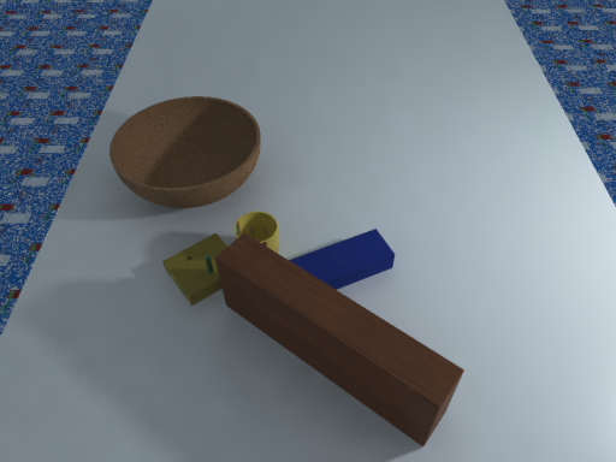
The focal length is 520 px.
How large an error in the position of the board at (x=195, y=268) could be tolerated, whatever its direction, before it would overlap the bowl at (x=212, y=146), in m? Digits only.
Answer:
0.035
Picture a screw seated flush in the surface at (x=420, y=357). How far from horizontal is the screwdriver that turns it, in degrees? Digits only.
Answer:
90
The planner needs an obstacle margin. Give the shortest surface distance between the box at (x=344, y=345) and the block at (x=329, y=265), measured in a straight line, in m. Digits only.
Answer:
0.010
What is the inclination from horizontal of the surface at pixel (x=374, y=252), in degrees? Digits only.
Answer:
0
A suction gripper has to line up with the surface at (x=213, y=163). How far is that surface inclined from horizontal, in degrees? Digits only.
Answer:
0
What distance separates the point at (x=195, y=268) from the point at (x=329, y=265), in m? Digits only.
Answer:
0.131
